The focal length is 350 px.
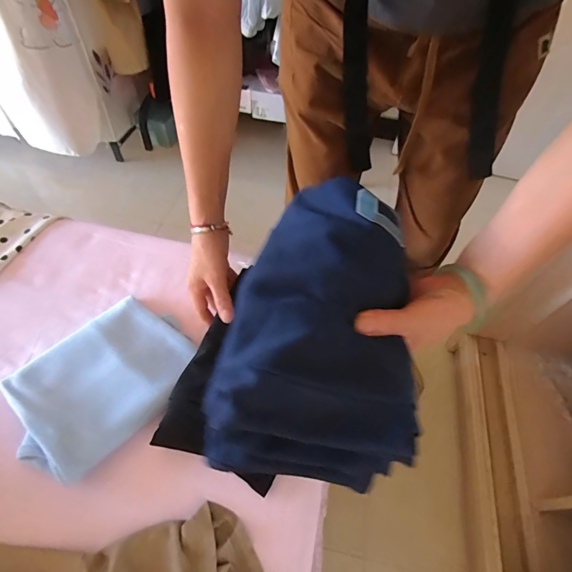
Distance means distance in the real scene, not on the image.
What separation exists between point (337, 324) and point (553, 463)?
2.613 ft

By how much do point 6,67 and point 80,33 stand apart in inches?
10.60

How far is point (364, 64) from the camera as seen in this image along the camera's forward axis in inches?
17.68

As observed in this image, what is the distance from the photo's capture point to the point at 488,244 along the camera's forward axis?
0.332 metres

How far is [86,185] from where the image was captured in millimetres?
1341

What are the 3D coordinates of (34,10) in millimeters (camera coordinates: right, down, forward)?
(-700, -767, 971)

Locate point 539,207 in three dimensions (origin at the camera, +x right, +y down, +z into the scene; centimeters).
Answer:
(22.8, -7.1, 31.4)

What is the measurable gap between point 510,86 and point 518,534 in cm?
78.9

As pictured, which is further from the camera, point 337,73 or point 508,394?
point 508,394

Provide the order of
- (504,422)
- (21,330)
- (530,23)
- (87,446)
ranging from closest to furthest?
(87,446)
(530,23)
(21,330)
(504,422)

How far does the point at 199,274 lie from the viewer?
0.441 meters

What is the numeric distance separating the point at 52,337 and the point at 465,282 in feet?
1.700

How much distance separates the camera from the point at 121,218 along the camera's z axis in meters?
1.259

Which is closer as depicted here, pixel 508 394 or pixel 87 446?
pixel 87 446

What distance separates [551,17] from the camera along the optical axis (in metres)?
0.437

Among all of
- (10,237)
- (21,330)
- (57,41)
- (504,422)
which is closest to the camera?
(21,330)

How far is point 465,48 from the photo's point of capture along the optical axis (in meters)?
0.428

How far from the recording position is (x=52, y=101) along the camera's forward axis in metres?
1.096

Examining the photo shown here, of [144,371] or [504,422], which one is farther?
[504,422]

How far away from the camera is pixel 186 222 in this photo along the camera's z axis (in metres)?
1.269

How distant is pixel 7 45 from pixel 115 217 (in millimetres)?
584

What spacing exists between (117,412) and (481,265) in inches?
16.48

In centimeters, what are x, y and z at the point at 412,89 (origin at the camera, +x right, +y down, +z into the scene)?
(16.8, -26.0, 46.1)
